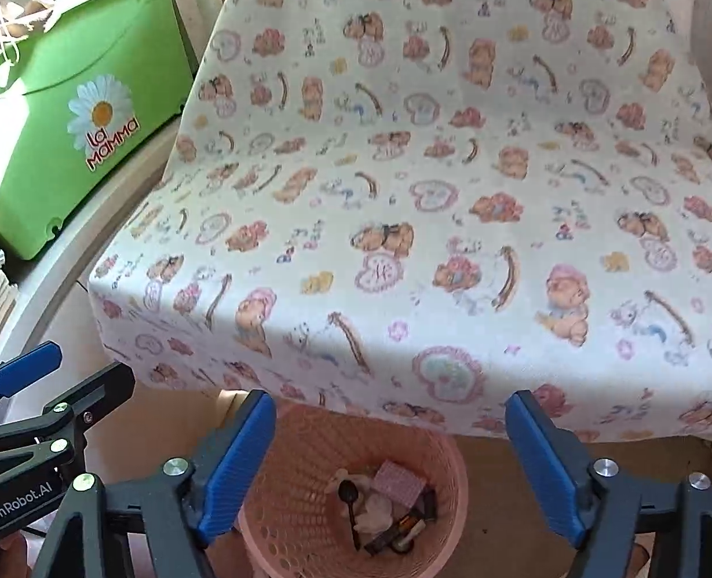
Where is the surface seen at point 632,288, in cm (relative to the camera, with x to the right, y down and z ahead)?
(14.2, -0.1, 14.3)

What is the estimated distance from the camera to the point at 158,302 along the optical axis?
0.225 m

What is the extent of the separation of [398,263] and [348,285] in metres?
0.029

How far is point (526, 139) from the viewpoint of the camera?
0.249 m

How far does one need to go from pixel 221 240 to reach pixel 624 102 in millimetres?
371

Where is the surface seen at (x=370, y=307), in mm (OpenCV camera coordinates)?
(7, 9, 176)

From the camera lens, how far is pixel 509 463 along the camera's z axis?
1.486 ft

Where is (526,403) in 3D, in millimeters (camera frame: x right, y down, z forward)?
(50, 34, 93)

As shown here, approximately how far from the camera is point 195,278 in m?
0.225

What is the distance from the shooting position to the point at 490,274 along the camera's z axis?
0.171m

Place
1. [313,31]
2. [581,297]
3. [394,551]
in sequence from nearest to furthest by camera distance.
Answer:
[581,297], [313,31], [394,551]

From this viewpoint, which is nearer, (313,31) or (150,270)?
(150,270)

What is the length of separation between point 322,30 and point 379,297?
0.874ft

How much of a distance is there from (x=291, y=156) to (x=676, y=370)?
32.6cm

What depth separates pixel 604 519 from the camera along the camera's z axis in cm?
4.6

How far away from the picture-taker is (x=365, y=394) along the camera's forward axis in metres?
0.188

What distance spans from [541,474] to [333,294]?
0.445 ft

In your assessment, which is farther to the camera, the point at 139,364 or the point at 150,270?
the point at 139,364

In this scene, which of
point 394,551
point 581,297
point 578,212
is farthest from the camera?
point 394,551

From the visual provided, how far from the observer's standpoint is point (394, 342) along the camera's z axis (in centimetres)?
16.0

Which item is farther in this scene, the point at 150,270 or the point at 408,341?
the point at 150,270

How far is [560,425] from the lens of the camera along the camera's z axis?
0.452 feet

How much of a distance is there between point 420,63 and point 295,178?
152 millimetres
